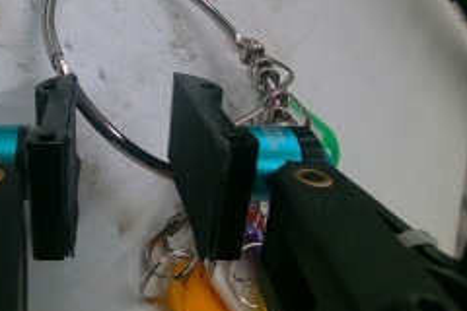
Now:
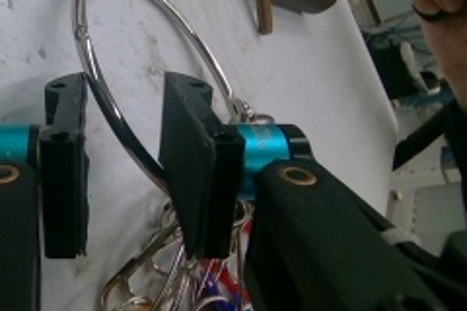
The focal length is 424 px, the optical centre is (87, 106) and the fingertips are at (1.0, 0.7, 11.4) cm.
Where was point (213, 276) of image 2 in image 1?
[252, 224]
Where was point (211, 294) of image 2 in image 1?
[251, 241]
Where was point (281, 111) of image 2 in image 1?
[325, 64]
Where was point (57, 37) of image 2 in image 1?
[79, 30]
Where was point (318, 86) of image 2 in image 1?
[369, 31]
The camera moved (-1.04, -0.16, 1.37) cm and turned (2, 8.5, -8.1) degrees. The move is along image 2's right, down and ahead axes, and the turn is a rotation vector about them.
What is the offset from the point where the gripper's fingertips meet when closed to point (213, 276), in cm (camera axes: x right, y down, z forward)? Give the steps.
Match in image 1: (252, 224)
Lens distortion: small
Without the rotation = (252, 224) rotated by (-2, -8.5, 8.1) degrees = (166, 252)
Parallax in x = 166 - 213 = -47 px
Pixels from centre = 166 - 87 = 79 px
Depth = (focal length * move right - pixels from centre * move ahead) / parallax = (424 * (-1.04) - 79 * 1.37) / (-47) = (-440.96 - 108.23) / (-47) = -549.19 / (-47) = 11.7 cm
Right of the camera = (x - centre x) * depth / focal length = (213 - 87) * 11.7 / 424 = 3.5 cm
Down from the camera = (y - centre y) * depth / focal length = (276 - 106) * 11.7 / 424 = 4.7 cm
Offset = (right, down, depth) - fingertips = (3.5, 4.7, 11.7) - (1.0, 0.7, 11.4) = (2.5, 4.0, 0.3) cm
Between the fingers? no
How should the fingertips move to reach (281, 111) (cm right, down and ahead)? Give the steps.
Match in image 1: (325, 64)
Lens distortion: small
Without the rotation = (325, 64) rotated by (-2, -8.5, 8.1) degrees = (250, 109)
Parallax in x = 250 - 281 = -31 px
Pixels from centre = 250 - 87 = 163 px
Depth = (focal length * move right - pixels from centre * move ahead) / parallax = (424 * (-1.04) - 163 * 1.37) / (-31) = (-440.96 - 223.31) / (-31) = -664.27 / (-31) = 21.4 cm
Right of the camera = (x - centre x) * depth / focal length = (281 - 87) * 21.4 / 424 = 9.8 cm
Down from the camera = (y - centre y) * depth / focal length = (111 - 106) * 21.4 / 424 = 0.3 cm
Offset = (right, down, depth) - fingertips = (9.8, 0.3, 21.4) - (1.0, 0.7, 11.4) = (8.8, -0.4, 10.0) cm
Between the fingers? no
